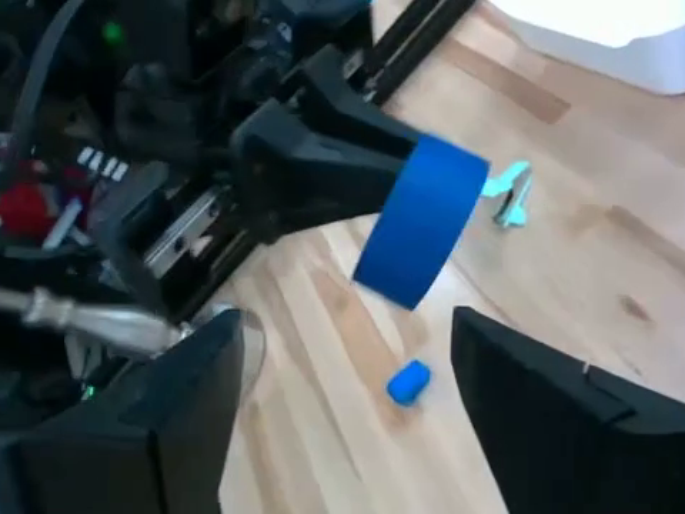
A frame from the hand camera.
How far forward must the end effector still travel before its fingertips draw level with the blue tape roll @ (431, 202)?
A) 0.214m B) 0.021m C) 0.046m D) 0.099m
C)

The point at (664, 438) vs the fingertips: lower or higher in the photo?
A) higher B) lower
B)

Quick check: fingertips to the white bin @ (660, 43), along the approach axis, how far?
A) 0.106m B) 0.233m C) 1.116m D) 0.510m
B)

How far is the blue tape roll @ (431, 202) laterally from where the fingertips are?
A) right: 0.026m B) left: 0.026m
A)

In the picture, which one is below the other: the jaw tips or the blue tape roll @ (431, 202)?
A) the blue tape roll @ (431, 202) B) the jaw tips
B)

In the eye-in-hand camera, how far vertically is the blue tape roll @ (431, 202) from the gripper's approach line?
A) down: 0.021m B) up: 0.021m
B)

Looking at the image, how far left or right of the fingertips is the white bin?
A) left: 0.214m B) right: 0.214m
B)

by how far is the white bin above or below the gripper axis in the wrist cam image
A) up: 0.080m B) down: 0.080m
A)

